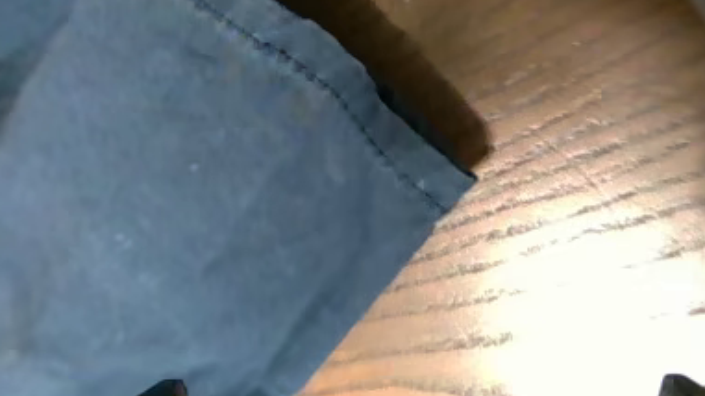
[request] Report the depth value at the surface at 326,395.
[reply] It's roughly 18.5 centimeters from the lens.
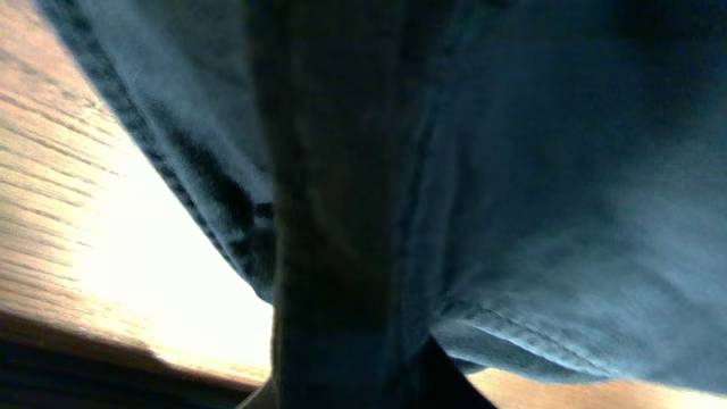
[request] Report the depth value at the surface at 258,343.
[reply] It's roughly 13.6 centimeters from the lens.
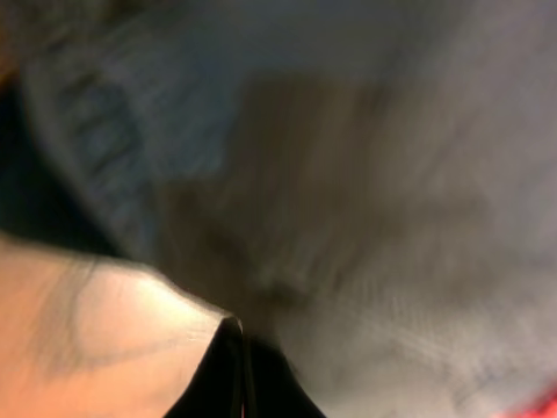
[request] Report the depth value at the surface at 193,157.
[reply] It's roughly 11.0 centimeters from the lens.
